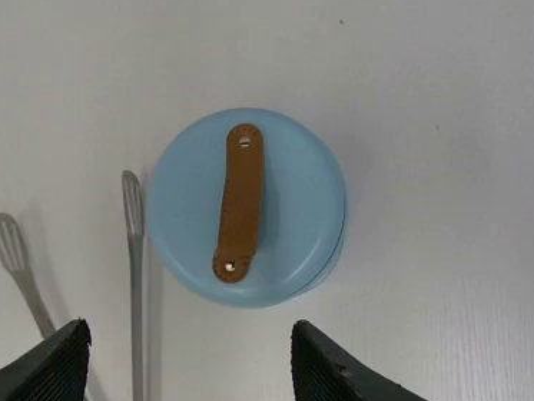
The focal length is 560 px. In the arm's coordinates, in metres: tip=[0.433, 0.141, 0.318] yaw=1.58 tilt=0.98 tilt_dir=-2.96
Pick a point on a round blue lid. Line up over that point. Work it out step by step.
Round blue lid: at (304, 211)
Spot straight below the gripper: (287, 310)
Error right in the image ~ 0.022 m
Error up in the image ~ 0.054 m
Image right, in the arm's axes = (cos(yaw), sin(yaw)) = (cos(1.58), sin(1.58)) = (-0.009, 1.000)
Image up, in the arm's axes = (-sin(yaw), cos(yaw)) = (-1.000, -0.009)
Move = error right * image right + error up * image up = 0.022 * (-0.009, 1.000) + 0.054 * (-1.000, -0.009) = (-0.054, 0.022) m
Target = tip + move = (0.433, 0.141) + (-0.054, 0.022) = (0.379, 0.163) m
Length of the move = sqrt((-0.054)**2 + 0.022**2) = 0.058 m
Lined up already (within 0.02 m)? 0.058 >= 0.02, so no
